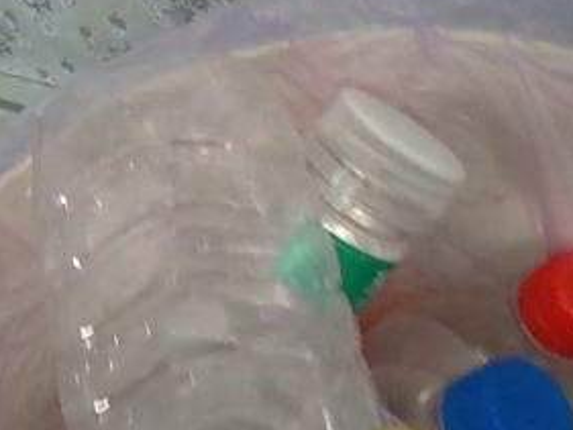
The spot at (472, 123) or the spot at (111, 43), which one's closer? -> spot at (472, 123)
The spot at (484, 162) or the spot at (158, 143), which one's closer? -> spot at (158, 143)
What distance separates the spot at (388, 98) from the camera in centimetres? -> 22.2
Can you tell how far the spot at (80, 178) is from the camera in centimetres? -> 19.4
depth from camera for the spot at (361, 259)
Measure in centimetres. -> 21.5
